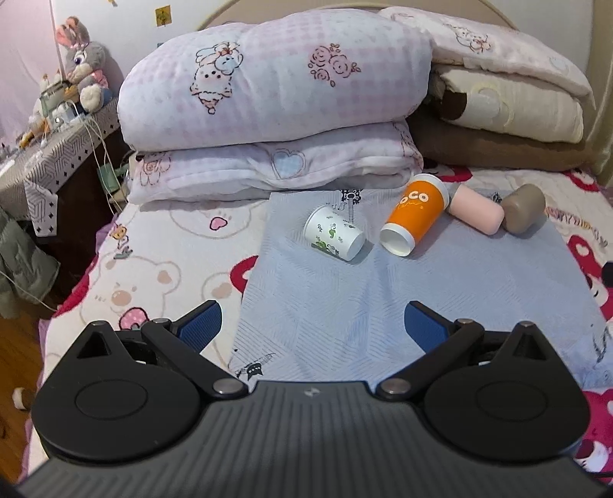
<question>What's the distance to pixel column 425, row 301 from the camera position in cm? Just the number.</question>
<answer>38.6</answer>
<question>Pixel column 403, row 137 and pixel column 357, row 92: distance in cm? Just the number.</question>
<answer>15.7</answer>
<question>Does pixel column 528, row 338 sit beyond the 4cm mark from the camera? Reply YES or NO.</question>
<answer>YES</answer>
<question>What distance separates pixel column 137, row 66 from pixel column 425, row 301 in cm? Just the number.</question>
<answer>70.3</answer>
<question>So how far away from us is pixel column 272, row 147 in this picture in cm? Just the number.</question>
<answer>55.8</answer>
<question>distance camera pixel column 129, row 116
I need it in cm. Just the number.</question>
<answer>43.9</answer>
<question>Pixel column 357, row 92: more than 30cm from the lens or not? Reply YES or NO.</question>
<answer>YES</answer>
